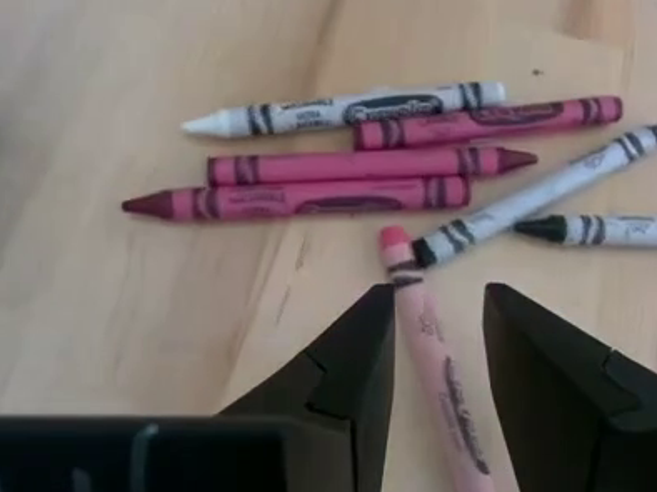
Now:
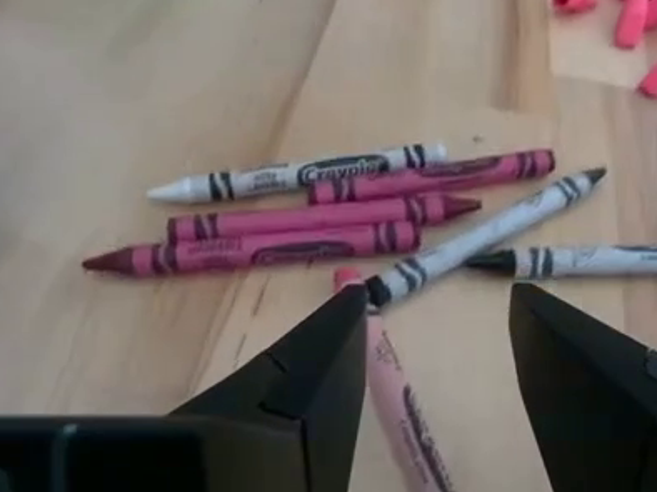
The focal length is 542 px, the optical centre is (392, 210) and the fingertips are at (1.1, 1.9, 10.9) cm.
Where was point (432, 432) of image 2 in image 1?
[468, 404]
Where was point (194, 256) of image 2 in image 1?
[236, 205]
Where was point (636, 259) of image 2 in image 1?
out of view
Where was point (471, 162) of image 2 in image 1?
[531, 109]
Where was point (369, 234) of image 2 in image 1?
[417, 190]
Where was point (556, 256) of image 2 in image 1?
[608, 226]
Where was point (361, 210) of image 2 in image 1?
[410, 162]
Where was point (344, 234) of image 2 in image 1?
[391, 189]
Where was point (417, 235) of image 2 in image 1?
[468, 193]
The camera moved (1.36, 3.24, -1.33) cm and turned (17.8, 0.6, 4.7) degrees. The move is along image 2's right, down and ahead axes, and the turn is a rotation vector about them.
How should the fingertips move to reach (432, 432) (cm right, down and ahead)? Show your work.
Same point in image 1: (468, 404)
Lens distortion: small
Corrected for the turn = (468, 404) rotated by (-17.8, -0.6, -4.7) degrees = (502, 616)
Parallax in y = 616 - 432 = 184 px
Pixels from centre = 616 - 210 = 406 px
Depth = (focal length · move down - pixels from centre · move ahead) / parallax = (542 · 3.24 - 406 · (-1.33)) / 184 = (1756.08 - (-539.98)) / 184 = 2296.06 / 184 = 12.5 cm
Right of the camera = (x - centre x) · depth / focal length = (432 - 392) · 12.5 / 542 = 0.9 cm
Down from the camera = (y - centre y) · depth / focal length = (432 - 210) · 12.5 / 542 = 5.1 cm
From the fingertips = (right, down, depth) - fingertips = (0.9, 5.1, 12.5) - (1.1, 1.9, 10.9) = (-0.2, 3.2, 1.6) cm
Between the fingers? no
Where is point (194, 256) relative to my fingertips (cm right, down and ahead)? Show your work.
Same point in image 1: (236, 205)
Lens distortion: small
Corrected for the turn = (236, 205) rotated by (-17.8, -0.6, -4.7) degrees = (229, 393)
Parallax in y = 393 - 256 = 137 px
Pixels from centre = 393 - 210 = 183 px
Depth = (focal length · move down - pixels from centre · move ahead) / parallax = (542 · 3.24 - 183 · (-1.33)) / 137 = (1756.08 - (-243.39)) / 137 = 1999.47 / 137 = 14.6 cm
Right of the camera = (x - centre x) · depth / focal length = (194 - 392) · 14.6 / 542 = -5.3 cm
Down from the camera = (y - centre y) · depth / focal length = (256 - 210) · 14.6 / 542 = 1.2 cm
From the fingertips = (right, down, depth) - fingertips = (-5.3, 1.2, 14.6) - (1.1, 1.9, 10.9) = (-6.4, -0.7, 3.7) cm
Between the fingers? no
